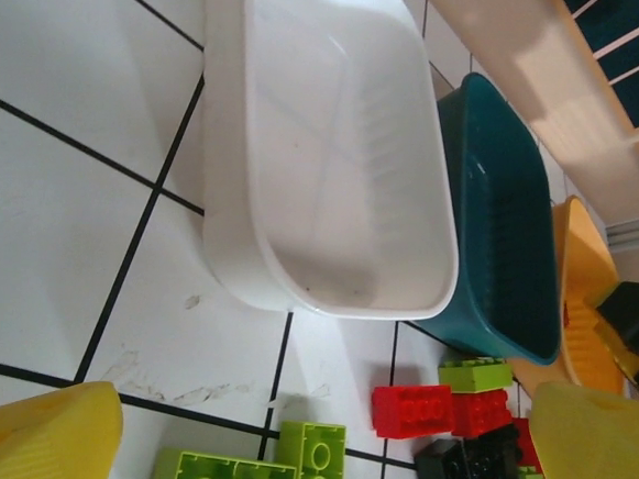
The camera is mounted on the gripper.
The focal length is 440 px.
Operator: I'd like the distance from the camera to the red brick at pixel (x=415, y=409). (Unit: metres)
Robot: Looks like 0.287m.
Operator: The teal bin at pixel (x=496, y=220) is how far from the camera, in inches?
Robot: 18.3in.
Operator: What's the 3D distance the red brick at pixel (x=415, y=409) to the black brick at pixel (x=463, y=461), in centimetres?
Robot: About 6.3cm.
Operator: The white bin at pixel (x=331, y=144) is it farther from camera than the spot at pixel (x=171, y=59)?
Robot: yes
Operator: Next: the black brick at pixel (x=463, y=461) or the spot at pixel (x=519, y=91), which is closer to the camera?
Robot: Pretty sure it's the black brick at pixel (x=463, y=461).
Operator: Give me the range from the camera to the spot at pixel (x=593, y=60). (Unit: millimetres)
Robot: Approximately 562mm.
